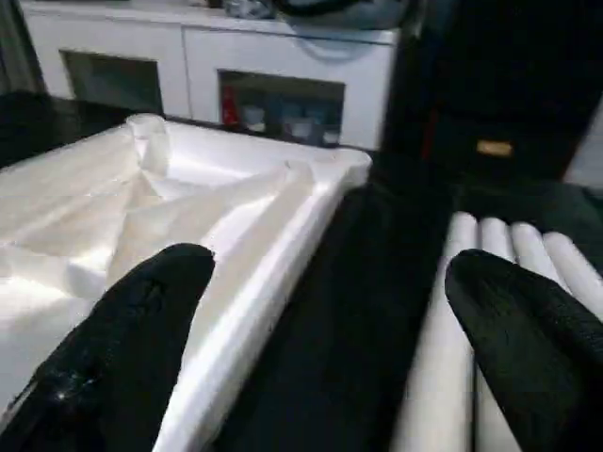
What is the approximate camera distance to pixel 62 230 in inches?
13.47

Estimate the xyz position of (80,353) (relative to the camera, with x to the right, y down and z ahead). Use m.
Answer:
(-0.035, 0.020, 0.058)

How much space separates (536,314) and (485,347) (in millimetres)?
15

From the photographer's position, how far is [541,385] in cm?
6.6

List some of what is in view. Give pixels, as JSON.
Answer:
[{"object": "legs", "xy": [496, 237]}]

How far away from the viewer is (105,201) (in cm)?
39.0

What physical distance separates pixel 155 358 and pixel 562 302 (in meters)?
0.08

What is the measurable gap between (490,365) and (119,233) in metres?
0.34

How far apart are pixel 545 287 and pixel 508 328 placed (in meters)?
0.01

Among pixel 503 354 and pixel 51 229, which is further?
pixel 51 229

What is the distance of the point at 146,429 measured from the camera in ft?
0.22

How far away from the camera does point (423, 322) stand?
0.29 metres

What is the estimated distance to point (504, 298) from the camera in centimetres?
7.5

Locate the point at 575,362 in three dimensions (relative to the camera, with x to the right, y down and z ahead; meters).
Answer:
(0.045, 0.022, 0.061)

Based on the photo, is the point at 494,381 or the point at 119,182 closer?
the point at 494,381

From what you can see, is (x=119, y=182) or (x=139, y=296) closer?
(x=139, y=296)

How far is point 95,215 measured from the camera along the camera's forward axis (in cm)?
36.8

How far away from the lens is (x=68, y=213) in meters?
0.37
